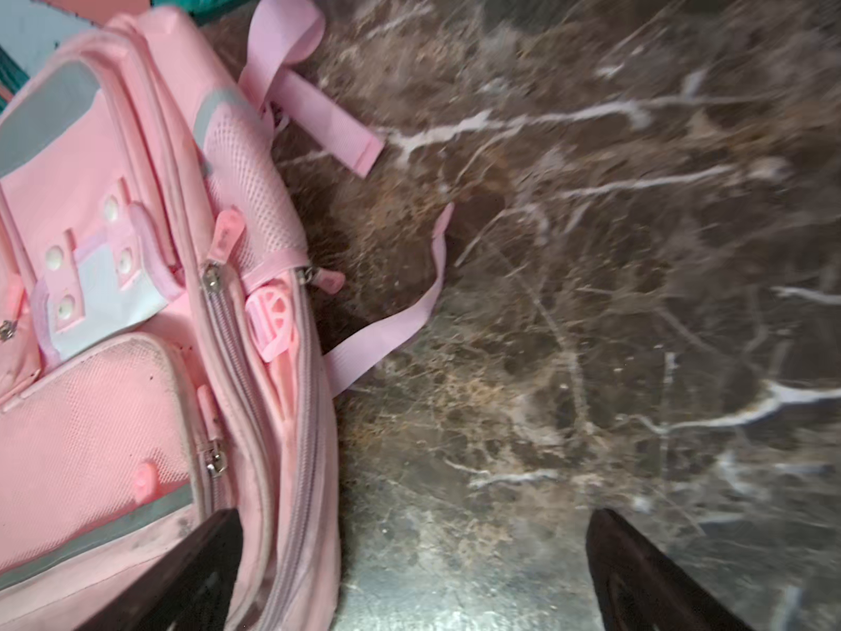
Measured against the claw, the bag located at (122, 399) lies left.
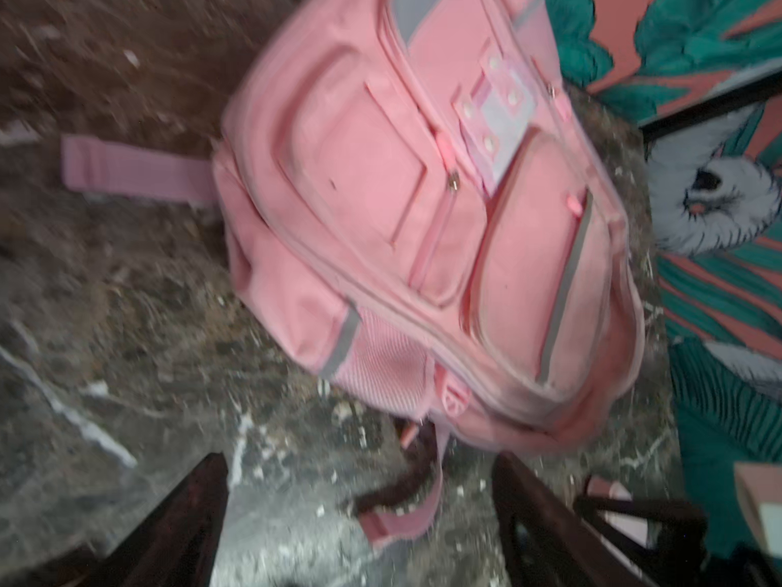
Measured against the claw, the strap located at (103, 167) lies left.
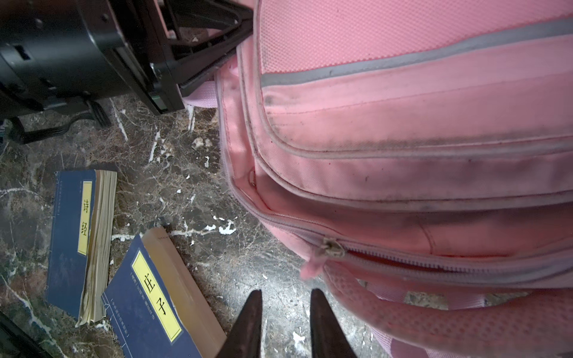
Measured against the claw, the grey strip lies right.
